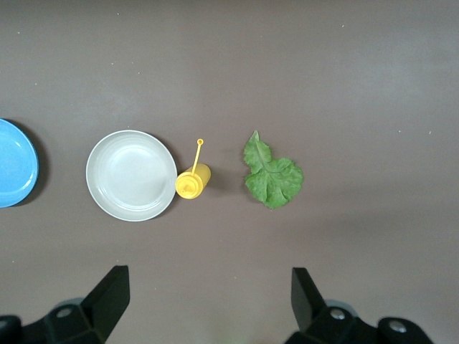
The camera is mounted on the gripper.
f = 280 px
How far ahead of your fingertips is the yellow squeeze bottle, counting only the way the gripper faces in millimetres? A rough figure will do. Tell me briefly. Roughly 299 mm.
The yellow squeeze bottle is the target. How far do I shift sideways and vertically to align in millimetres? A rough figure will do. Reply in plain English. 52 mm to the left and 10 mm up to line up with the yellow squeeze bottle.
